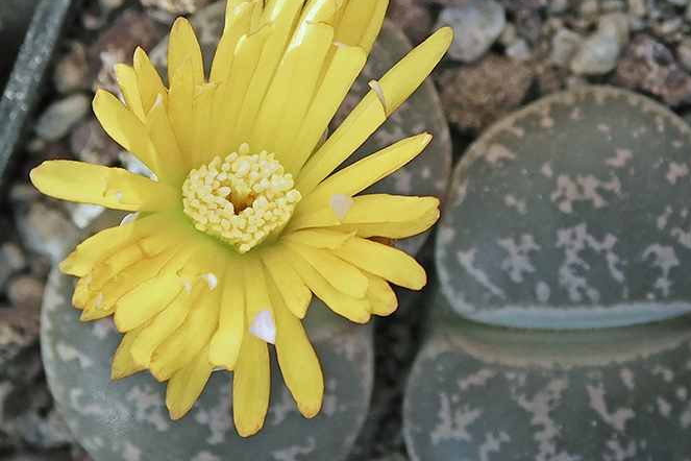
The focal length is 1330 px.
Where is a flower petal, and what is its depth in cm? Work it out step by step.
Position in the image: (375, 110)
Edges: (298, 189), (450, 30)
Apparent size = √((450 - 298)² + (189 - 30)²) = 220 px
Real size ≈ 1.4 cm
Depth = focal length · real size / apparent size = 1330 · 1.4 / 220 = 8.5 cm
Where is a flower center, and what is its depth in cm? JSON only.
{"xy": [240, 197], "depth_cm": 8.2}
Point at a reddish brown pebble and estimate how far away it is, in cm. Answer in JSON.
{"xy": [656, 72], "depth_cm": 10.1}
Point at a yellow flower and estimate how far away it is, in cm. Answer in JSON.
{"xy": [252, 186], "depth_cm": 8.2}
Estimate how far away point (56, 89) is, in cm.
10.3
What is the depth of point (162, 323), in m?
0.08
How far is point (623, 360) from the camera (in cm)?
9.5
